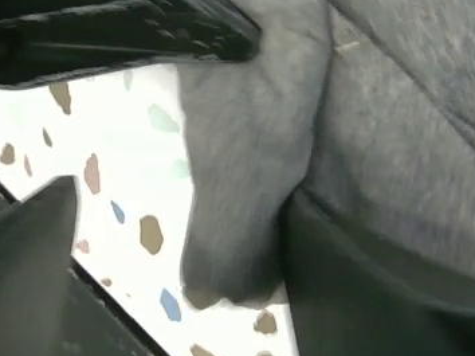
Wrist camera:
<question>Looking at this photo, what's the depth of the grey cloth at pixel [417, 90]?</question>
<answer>About 5.2 inches.</answer>
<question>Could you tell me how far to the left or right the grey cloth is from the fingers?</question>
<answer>2.4 inches to the right.</answer>
